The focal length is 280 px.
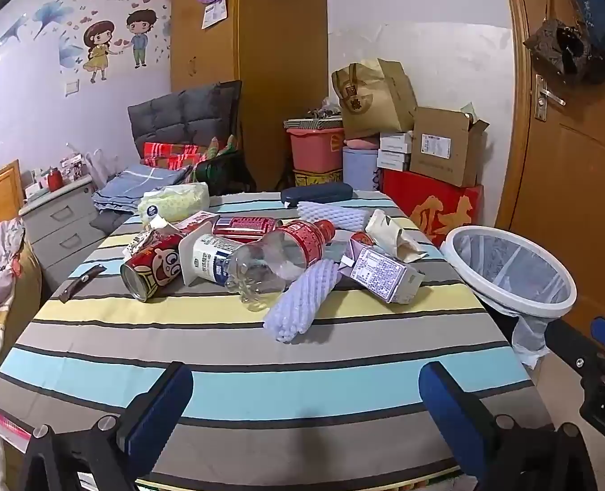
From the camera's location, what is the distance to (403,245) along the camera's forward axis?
33.9 cm

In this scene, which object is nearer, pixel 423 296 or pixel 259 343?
pixel 259 343

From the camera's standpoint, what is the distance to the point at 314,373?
7.49 inches

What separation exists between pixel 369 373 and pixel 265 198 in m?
0.442

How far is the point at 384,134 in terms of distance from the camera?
0.980 metres

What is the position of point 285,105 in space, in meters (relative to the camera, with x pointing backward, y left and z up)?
(-1.162, 0.079, 0.654)

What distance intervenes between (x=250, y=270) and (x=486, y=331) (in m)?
0.242

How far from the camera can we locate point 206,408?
15.9cm

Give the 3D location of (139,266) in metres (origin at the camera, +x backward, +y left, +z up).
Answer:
(-0.257, 0.174, -0.018)

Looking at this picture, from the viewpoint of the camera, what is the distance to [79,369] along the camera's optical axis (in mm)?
175

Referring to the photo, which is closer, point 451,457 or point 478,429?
point 478,429

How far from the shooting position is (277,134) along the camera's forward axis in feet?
3.912

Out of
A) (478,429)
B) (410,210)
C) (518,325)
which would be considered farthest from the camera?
(410,210)

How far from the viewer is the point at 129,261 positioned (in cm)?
25.9

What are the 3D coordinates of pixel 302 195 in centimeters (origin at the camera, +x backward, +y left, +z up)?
(-51.8, 0.0, 9.5)

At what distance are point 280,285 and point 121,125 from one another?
1606 millimetres

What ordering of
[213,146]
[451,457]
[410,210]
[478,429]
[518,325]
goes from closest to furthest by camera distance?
[478,429] → [451,457] → [518,325] → [213,146] → [410,210]

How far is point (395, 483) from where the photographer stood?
4.23 inches

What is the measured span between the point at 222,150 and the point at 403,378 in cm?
87.3

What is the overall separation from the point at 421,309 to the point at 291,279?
0.136 m

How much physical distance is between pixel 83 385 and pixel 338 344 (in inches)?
9.22

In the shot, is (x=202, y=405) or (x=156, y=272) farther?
(x=156, y=272)

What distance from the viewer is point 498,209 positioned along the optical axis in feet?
2.933
